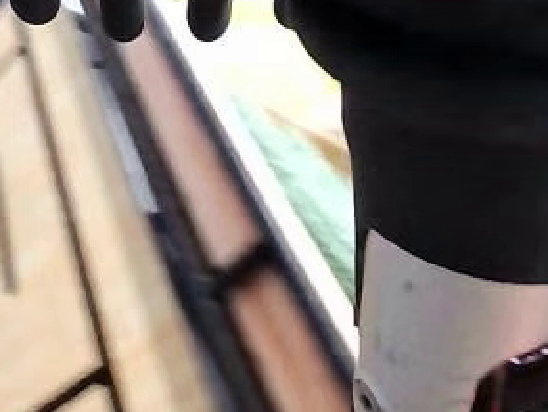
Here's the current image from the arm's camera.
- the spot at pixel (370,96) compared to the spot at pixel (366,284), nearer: the spot at pixel (370,96)
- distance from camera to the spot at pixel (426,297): 9 cm
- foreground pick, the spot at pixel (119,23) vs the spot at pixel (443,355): the spot at pixel (443,355)
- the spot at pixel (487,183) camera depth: 7 cm
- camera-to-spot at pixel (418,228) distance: 8 cm
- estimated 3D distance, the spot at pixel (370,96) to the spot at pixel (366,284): 4 cm
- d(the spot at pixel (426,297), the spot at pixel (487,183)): 2 cm
